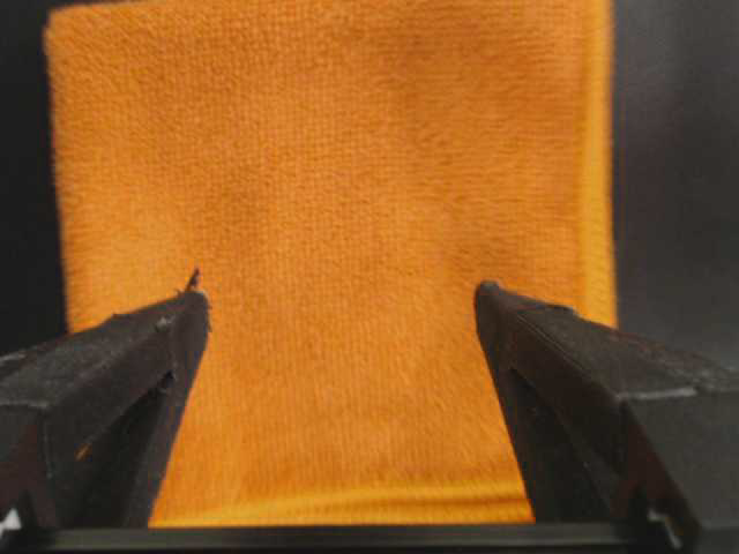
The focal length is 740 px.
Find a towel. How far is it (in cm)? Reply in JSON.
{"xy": [346, 207], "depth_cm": 18.6}
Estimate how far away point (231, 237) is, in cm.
18.8
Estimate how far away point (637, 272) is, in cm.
19.4
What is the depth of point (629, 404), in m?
0.09
